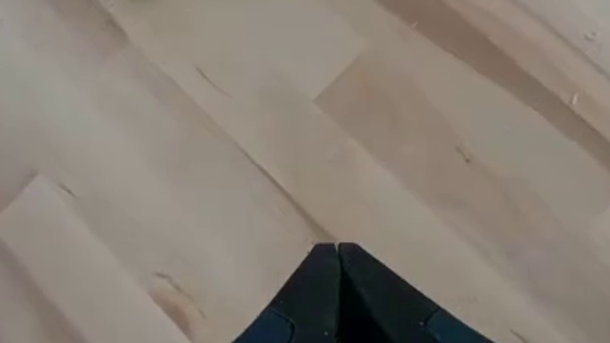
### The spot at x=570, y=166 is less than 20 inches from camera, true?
yes

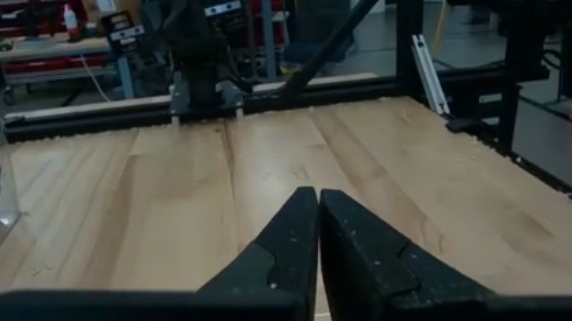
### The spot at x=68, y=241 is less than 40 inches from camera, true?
yes

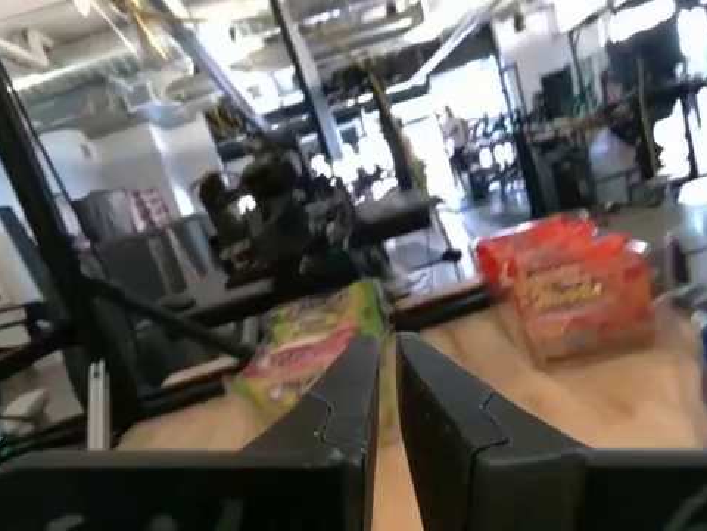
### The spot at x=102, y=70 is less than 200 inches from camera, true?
yes

